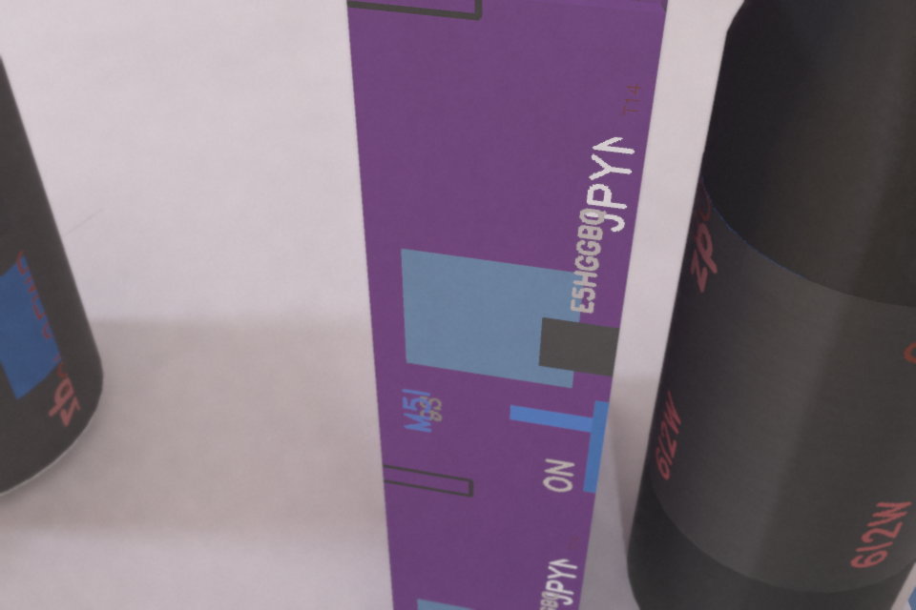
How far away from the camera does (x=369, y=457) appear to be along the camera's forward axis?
0.916 ft

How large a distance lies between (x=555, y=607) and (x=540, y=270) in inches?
3.48

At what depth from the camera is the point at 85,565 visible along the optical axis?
0.835 feet

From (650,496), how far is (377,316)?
8.9 cm

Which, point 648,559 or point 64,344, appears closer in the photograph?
point 648,559

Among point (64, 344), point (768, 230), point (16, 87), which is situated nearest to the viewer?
point (768, 230)

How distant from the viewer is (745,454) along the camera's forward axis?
18.7cm

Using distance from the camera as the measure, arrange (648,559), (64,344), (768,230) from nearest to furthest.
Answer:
1. (768,230)
2. (648,559)
3. (64,344)

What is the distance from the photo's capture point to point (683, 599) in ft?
0.737

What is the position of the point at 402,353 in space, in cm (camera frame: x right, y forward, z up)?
(-0.9, 17.0, -0.8)

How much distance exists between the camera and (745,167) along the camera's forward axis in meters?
0.158

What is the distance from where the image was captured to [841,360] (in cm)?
16.3

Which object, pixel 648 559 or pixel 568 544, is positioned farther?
pixel 648 559

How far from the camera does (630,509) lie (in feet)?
0.875

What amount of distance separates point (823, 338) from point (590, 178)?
0.050m

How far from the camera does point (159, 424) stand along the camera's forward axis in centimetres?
28.7

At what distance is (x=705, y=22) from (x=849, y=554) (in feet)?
1.018

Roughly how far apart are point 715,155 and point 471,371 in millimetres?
52

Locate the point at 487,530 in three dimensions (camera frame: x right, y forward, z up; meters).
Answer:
(0.005, 0.198, -0.042)

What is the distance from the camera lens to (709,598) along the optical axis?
218mm

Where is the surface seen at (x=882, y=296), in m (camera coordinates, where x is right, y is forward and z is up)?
(0.062, 0.153, 0.001)

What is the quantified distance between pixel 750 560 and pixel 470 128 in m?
0.111

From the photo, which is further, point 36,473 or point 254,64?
point 254,64
